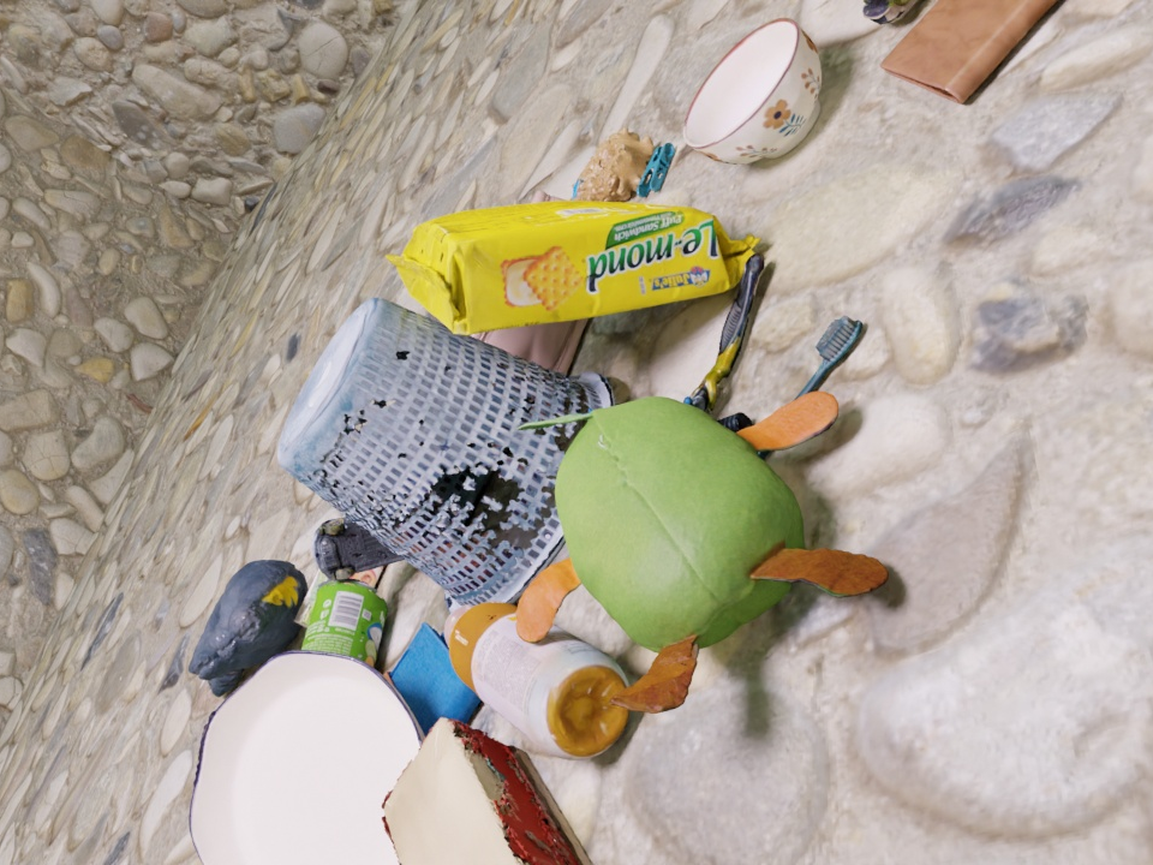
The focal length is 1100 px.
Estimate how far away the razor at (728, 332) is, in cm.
75.4
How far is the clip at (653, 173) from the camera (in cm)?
100.9
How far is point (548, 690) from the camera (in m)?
0.684
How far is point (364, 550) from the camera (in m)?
0.978
